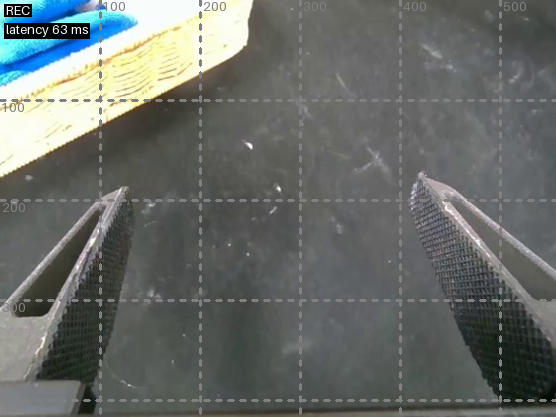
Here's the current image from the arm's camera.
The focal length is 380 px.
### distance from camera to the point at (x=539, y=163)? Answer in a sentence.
The point at (x=539, y=163) sits about 32.9 cm away.

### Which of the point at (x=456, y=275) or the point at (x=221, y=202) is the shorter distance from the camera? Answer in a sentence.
The point at (x=456, y=275) is nearer the lens.

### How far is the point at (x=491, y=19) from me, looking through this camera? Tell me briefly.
Roughly 37.0 cm.

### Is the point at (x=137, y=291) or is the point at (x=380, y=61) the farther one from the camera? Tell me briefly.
Farther: the point at (x=380, y=61)

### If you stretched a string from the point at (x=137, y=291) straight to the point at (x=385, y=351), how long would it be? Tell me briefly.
About 16.0 cm.

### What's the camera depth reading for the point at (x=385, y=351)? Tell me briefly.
Estimated at 24.5 cm.

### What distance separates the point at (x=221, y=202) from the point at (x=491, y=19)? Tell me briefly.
roughly 32.0 cm

